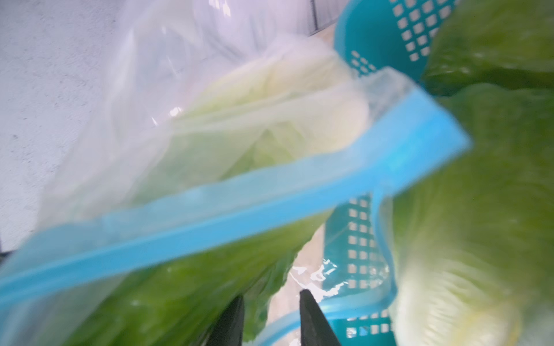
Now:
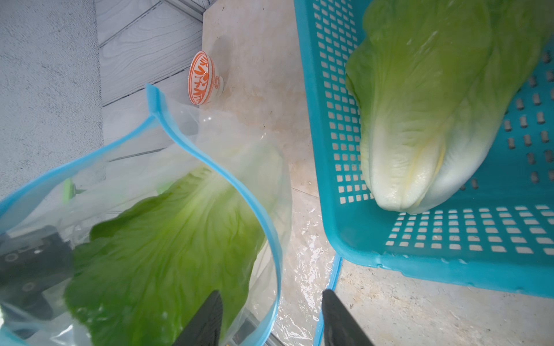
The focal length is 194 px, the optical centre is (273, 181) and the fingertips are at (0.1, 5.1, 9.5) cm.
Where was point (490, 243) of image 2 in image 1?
out of view
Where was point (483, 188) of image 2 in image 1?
out of view
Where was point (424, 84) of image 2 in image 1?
[491, 225]
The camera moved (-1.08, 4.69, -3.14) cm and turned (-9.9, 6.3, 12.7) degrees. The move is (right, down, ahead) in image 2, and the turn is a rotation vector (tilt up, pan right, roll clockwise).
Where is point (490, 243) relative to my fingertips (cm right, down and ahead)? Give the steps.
Match in image 1: out of view, so can't triangulate
Depth ≈ 13.5 cm
Right of the camera ≈ 15.2 cm
Down from the camera ≈ 4.0 cm
Offset = (right, down, depth) - fingertips = (15.2, 4.0, 13.5) - (0.1, 5.1, 9.5) = (15.1, -1.1, 4.0) cm
Would closing now pinch that exact spot? no
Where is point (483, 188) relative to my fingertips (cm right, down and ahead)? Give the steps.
Match in image 1: out of view, so can't triangulate
Depth ≈ 18.2 cm
Right of the camera ≈ 19.8 cm
Down from the camera ≈ 0.5 cm
Offset = (right, down, depth) - fingertips = (19.8, 0.5, 18.2) - (0.1, 5.1, 9.5) = (19.7, -4.6, 8.7) cm
Would closing now pinch that exact spot? no
